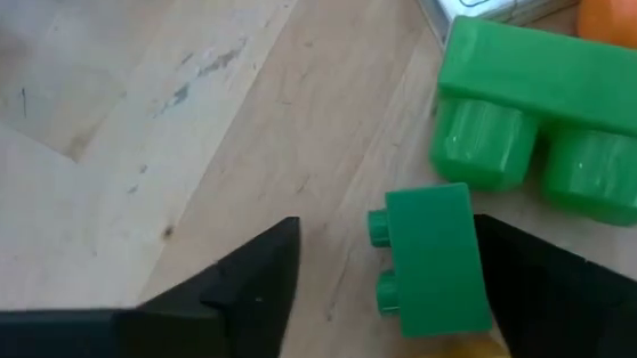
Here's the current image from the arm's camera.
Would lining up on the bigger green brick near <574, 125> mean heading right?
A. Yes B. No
A. Yes
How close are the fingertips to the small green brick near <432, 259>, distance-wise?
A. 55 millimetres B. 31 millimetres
B. 31 millimetres
